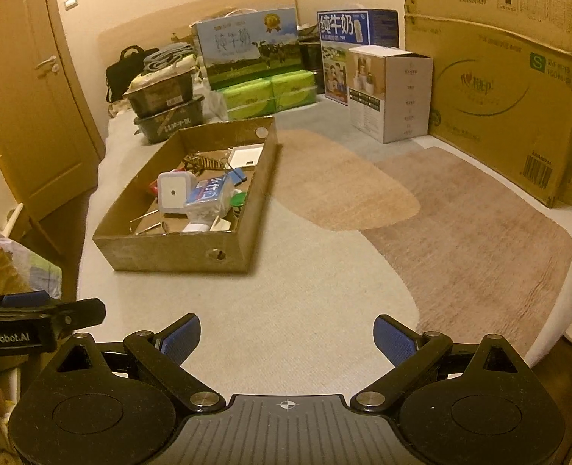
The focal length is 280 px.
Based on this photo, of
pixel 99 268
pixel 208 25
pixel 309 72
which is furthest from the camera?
pixel 309 72

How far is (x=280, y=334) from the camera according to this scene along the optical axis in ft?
0.847

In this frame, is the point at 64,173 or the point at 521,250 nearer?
the point at 521,250

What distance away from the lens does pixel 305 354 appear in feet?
0.786

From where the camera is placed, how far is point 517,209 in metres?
0.343

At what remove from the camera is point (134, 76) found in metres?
1.254

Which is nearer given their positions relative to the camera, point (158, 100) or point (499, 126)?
point (499, 126)

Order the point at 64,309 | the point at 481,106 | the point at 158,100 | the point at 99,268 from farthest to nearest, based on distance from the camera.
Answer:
the point at 158,100
the point at 481,106
the point at 99,268
the point at 64,309

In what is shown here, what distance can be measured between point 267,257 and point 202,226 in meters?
0.100

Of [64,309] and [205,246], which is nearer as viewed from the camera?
[64,309]

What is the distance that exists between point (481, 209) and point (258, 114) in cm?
57.0

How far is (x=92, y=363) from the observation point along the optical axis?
59 mm

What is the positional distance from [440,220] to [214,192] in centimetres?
30.7

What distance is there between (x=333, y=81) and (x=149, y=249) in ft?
2.167

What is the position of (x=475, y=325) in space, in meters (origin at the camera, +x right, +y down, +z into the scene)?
(0.193, 0.091, 0.228)

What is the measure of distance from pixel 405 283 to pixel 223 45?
0.684 meters

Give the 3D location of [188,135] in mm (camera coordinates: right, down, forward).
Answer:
(-206, -207, 551)

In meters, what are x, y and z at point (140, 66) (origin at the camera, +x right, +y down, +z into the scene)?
(-0.813, -0.949, 1.241)

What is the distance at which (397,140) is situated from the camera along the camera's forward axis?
0.528m

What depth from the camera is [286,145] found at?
0.556 metres

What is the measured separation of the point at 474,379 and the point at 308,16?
211.9cm

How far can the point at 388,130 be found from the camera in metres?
0.507

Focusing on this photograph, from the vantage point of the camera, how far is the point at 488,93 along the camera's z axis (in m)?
0.361
